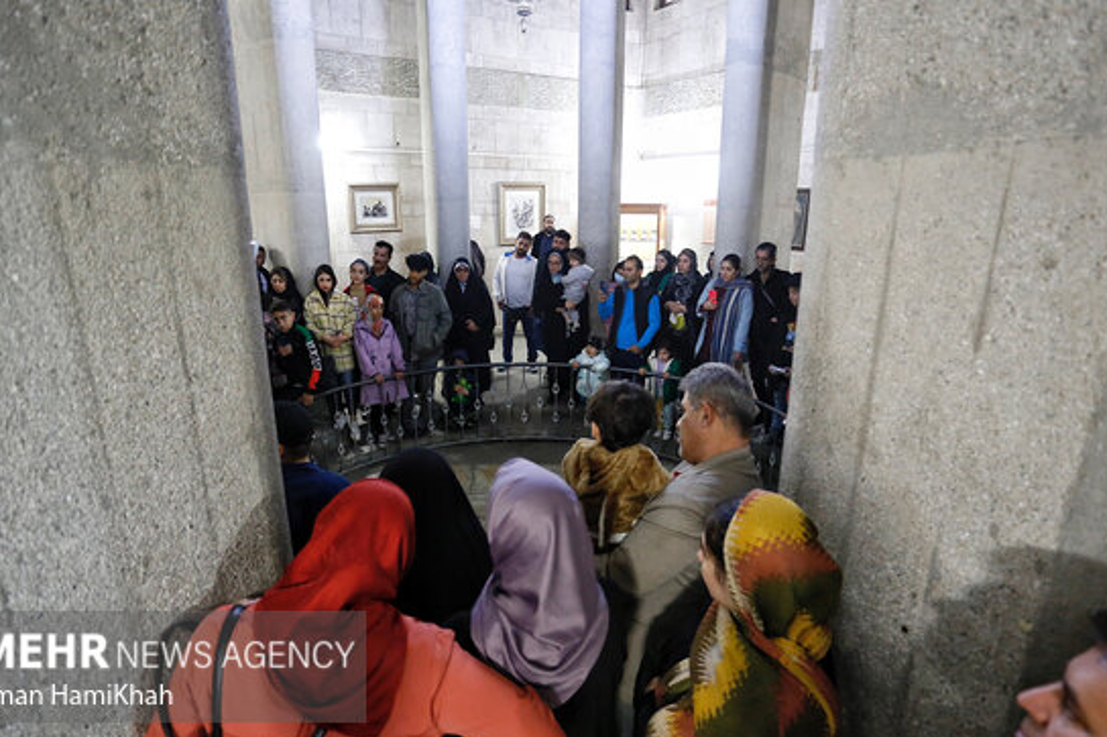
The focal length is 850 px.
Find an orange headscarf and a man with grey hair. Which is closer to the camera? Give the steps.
Orange headscarf: at (351, 583), depth ≈ 179.2 cm
Man with grey hair: at (684, 505), depth ≈ 229.7 cm
Comparison: 179.2 < 229.7
Answer: orange headscarf
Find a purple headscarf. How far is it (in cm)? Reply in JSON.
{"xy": [540, 585], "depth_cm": 191.4}
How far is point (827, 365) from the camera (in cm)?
198.9
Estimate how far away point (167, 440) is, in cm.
176.0
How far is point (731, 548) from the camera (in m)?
1.87
